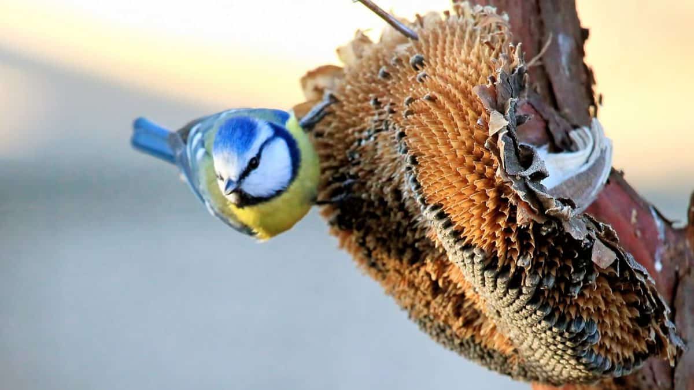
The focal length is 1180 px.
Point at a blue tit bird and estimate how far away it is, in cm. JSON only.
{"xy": [242, 165], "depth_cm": 53.5}
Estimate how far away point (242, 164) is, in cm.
53.5
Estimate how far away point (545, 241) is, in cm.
38.2
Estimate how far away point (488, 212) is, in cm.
38.6
